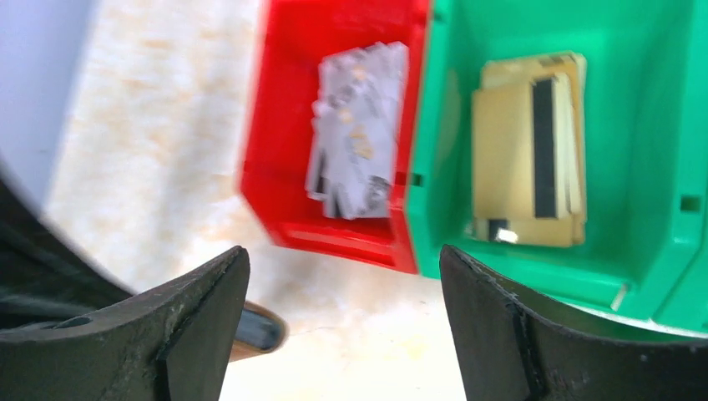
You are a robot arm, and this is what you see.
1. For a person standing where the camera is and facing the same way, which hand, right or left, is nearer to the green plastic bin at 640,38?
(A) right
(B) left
(A)
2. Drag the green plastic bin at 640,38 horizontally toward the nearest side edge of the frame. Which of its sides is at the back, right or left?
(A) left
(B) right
(A)
